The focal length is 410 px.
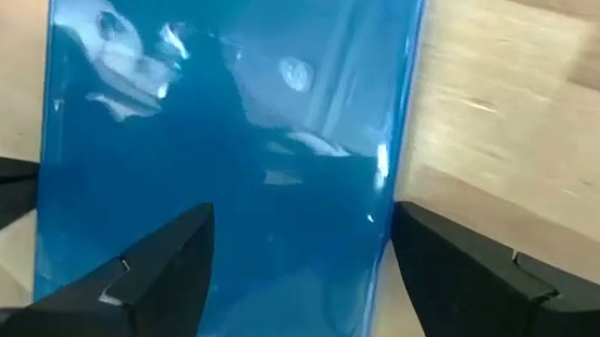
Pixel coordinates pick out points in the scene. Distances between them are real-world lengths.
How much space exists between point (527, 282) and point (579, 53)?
5.7cm

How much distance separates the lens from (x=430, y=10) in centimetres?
10.5

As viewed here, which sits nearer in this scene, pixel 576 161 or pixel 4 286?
pixel 576 161

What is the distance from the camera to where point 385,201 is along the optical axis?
113mm

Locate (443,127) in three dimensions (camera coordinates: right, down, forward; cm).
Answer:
(3.6, -1.1, 10.7)

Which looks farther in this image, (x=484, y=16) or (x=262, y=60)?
(x=262, y=60)

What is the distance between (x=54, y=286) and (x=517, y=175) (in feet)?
0.581

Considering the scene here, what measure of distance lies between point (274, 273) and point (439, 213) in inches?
2.07

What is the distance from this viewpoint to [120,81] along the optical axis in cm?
14.5

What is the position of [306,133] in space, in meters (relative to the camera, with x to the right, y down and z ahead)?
(0.002, -0.010, 0.119)

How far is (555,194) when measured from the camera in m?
0.099

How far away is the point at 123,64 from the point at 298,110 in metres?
0.071

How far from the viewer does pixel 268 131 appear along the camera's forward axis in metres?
0.124

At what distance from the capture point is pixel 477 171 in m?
0.105

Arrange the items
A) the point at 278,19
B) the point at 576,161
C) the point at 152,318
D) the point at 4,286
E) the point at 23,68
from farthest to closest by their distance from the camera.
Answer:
the point at 4,286, the point at 23,68, the point at 278,19, the point at 576,161, the point at 152,318

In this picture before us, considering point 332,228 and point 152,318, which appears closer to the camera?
point 152,318

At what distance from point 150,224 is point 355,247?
0.247ft

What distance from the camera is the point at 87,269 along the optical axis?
16.0 cm

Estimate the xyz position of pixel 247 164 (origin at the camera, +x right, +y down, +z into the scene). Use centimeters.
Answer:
(-1.7, -0.1, 12.8)

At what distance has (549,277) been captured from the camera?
0.069m

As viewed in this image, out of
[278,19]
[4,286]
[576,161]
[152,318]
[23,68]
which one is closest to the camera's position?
[152,318]

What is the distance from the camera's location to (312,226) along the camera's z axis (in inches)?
4.80

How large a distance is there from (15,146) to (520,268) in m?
0.206
